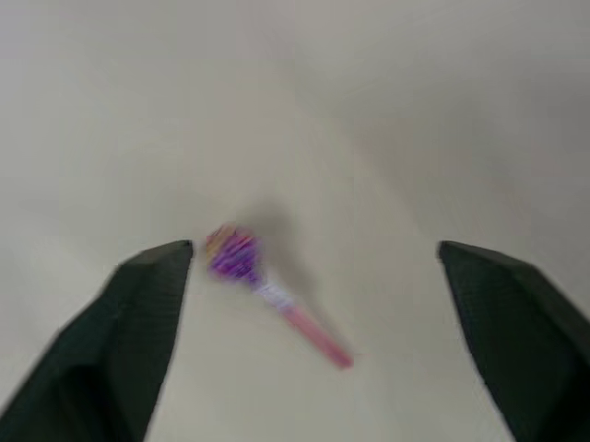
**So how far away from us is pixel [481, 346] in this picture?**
0.080 m

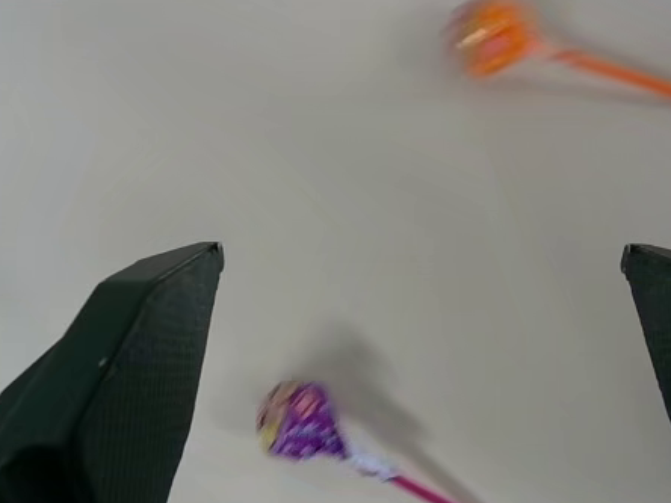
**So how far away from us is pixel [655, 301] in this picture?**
0.091 m

